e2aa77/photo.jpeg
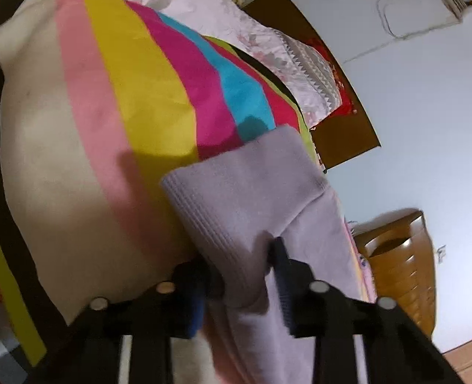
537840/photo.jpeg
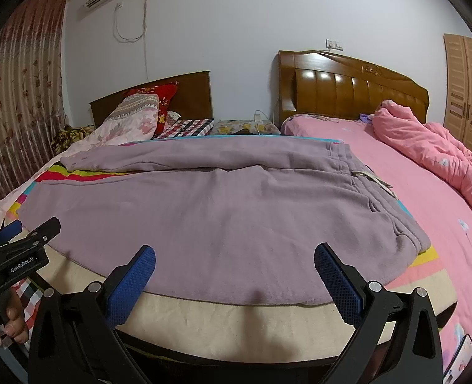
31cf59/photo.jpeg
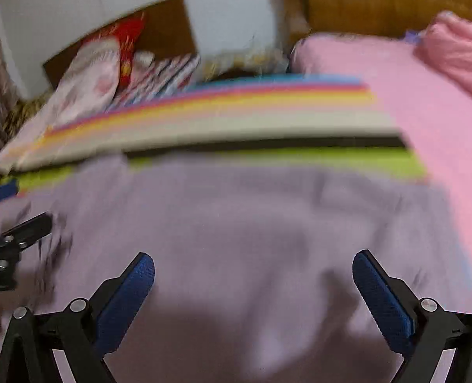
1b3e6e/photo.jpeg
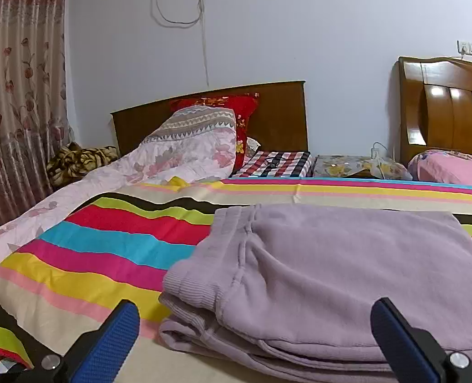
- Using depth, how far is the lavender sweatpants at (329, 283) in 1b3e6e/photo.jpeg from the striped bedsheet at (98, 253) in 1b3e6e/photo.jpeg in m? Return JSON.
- {"result_m": 0.33}
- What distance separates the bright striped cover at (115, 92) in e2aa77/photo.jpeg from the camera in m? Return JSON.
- {"result_m": 0.09}
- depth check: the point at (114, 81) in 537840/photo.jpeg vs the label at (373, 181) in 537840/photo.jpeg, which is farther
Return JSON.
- {"result": "point at (114, 81) in 537840/photo.jpeg"}
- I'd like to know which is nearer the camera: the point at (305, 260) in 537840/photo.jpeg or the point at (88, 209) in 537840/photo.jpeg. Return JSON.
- {"result": "point at (305, 260) in 537840/photo.jpeg"}
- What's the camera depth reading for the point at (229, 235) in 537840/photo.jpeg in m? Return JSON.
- {"result_m": 0.22}
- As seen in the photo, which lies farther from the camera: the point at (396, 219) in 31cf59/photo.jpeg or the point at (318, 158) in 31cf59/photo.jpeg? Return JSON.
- {"result": "point at (318, 158) in 31cf59/photo.jpeg"}
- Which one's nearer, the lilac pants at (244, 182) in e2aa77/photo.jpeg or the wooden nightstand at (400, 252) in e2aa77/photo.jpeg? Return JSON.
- {"result": "lilac pants"}
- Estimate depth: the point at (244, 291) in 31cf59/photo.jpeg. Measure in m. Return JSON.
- {"result_m": 0.15}
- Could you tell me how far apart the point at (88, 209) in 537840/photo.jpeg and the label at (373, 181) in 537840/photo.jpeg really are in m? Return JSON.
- {"result_m": 0.53}
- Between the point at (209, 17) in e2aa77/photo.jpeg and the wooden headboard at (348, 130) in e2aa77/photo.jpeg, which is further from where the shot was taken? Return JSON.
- {"result": "wooden headboard at (348, 130) in e2aa77/photo.jpeg"}
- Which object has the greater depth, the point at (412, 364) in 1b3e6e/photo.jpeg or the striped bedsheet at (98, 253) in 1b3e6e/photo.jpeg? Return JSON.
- {"result": "striped bedsheet at (98, 253) in 1b3e6e/photo.jpeg"}
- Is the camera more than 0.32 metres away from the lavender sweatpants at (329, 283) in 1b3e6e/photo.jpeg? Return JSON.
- {"result": false}
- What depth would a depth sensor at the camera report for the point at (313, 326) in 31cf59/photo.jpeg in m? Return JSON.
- {"result_m": 0.12}
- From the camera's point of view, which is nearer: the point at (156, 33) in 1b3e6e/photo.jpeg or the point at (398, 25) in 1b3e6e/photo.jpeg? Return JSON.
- {"result": "point at (398, 25) in 1b3e6e/photo.jpeg"}
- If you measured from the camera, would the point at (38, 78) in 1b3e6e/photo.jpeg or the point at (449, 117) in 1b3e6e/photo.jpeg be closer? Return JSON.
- {"result": "point at (449, 117) in 1b3e6e/photo.jpeg"}
